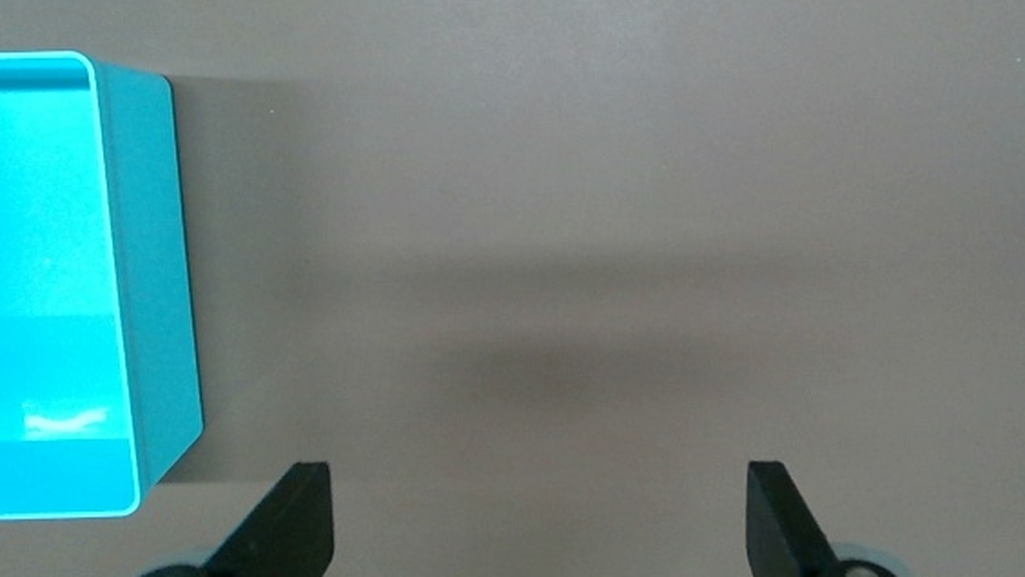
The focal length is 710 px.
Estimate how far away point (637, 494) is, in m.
0.602
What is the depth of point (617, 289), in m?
0.575
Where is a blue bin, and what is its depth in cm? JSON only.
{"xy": [98, 361], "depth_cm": 57.8}
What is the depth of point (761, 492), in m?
0.141
